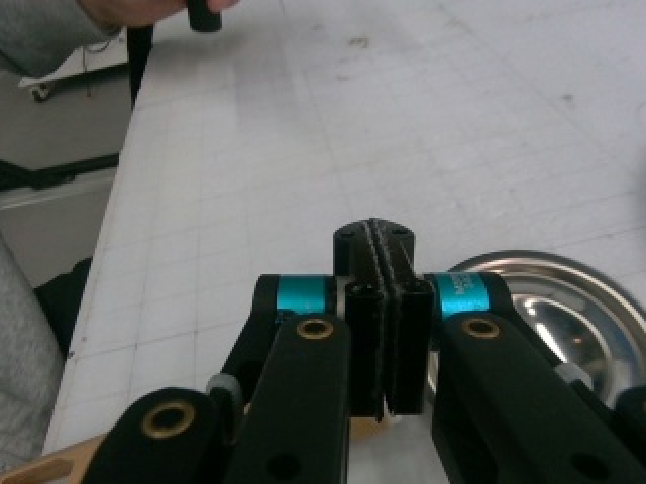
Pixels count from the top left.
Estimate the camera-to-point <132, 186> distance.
24.5 centimetres.
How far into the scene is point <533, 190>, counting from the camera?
19.5 centimetres.
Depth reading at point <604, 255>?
16.5 centimetres.
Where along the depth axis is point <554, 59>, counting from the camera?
27.4 centimetres.
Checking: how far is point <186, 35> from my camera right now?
40.0 centimetres.
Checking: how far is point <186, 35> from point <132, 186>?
22.3 centimetres.
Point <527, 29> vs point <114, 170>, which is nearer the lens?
Point <527, 29>.
